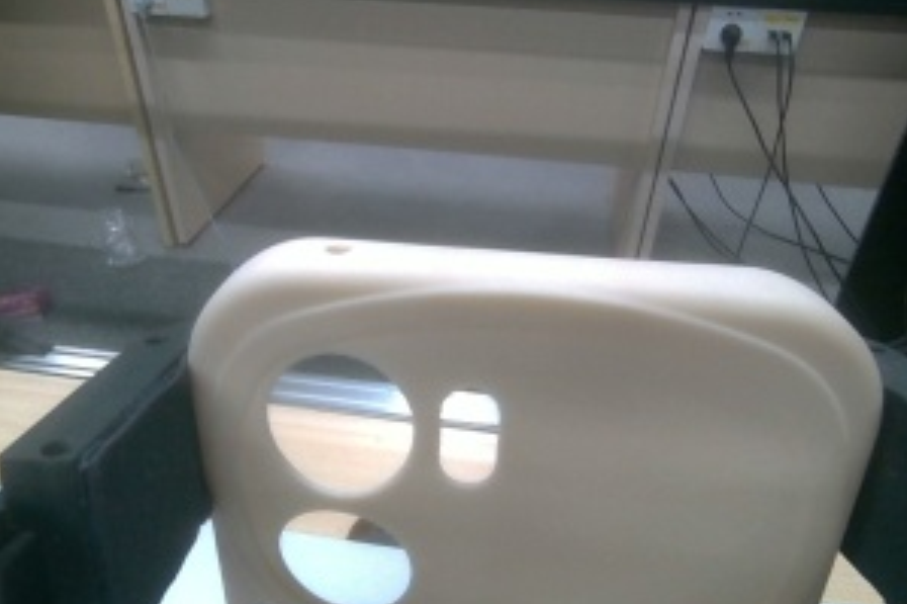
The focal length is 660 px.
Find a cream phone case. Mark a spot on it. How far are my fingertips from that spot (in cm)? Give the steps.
Where the fingertips would meet: pixel (492, 342), depth ≈ 11.2 cm
Cream phone case: pixel (586, 453), depth ≈ 7.6 cm
Ahead = object depth - fingertip depth = 7.6 - 11.2 = -3.6 cm
Right of the fingertips ≈ 0.8 cm
Down from the fingertips ≈ 1.1 cm
Distance = sqrt(ahead^2 + right^2 + down^2) = sqrt((-3.6)^2 + 0.8^2 + 1.1^2) = 3.8 cm
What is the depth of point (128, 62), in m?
1.478
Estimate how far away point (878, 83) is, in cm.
123.6
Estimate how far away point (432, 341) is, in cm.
7.5
